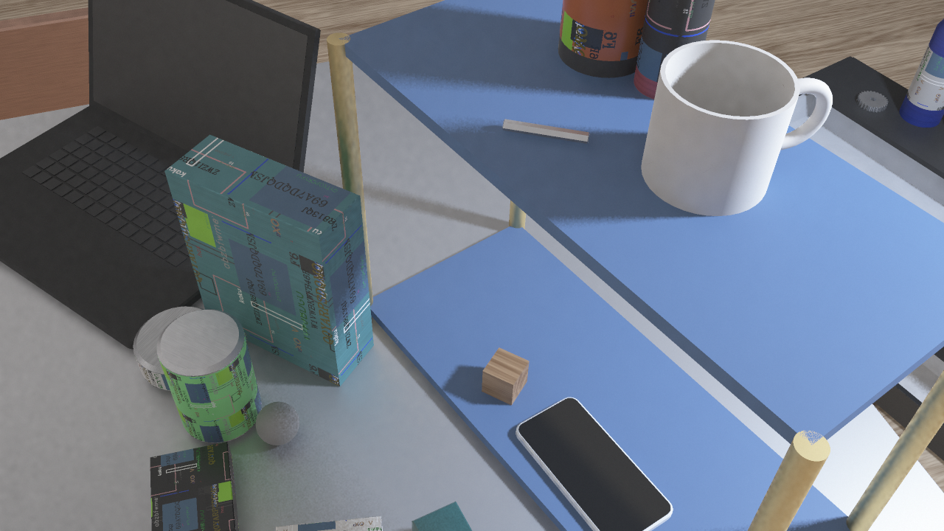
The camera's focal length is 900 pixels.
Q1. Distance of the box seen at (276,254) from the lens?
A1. The box seen at (276,254) sits about 783 millimetres away.

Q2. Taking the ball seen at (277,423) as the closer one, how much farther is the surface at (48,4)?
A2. 2030 millimetres more distance.

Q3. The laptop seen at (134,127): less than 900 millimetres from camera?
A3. No

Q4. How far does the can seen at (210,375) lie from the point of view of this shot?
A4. 759 millimetres from the camera.

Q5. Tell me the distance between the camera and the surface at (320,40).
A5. The surface at (320,40) sits about 2731 millimetres away.

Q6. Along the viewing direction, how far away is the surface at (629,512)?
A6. About 772 millimetres.

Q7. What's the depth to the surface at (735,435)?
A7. Around 838 millimetres.

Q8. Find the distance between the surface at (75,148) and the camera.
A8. It's about 1103 millimetres away.

